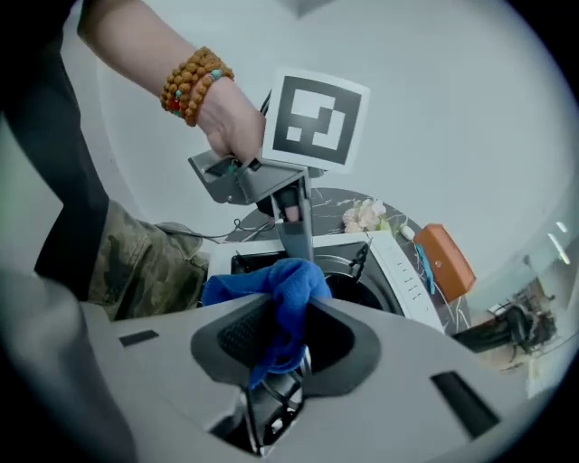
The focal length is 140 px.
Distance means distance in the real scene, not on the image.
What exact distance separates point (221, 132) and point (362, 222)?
0.321 meters

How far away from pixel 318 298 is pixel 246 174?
0.345 ft

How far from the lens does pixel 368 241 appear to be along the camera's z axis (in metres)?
0.216

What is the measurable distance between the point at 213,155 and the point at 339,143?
0.382ft

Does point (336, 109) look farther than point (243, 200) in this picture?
No

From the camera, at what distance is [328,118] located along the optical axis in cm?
7.2

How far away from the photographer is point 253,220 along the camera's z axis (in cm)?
31.5

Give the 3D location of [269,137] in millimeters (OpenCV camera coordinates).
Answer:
(-14, -59, 78)

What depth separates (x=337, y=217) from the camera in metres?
0.385

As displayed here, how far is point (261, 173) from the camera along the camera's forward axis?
3.72 inches

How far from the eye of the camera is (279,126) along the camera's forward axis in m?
0.075

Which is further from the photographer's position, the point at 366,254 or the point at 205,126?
the point at 366,254

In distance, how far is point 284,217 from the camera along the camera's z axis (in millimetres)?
131

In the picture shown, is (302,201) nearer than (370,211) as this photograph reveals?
Yes

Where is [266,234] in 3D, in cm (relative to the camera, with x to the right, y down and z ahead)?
(-5.1, 1.3, 28.6)

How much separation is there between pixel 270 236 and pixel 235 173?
0.619ft

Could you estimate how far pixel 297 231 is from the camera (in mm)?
133

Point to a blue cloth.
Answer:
[272,285]
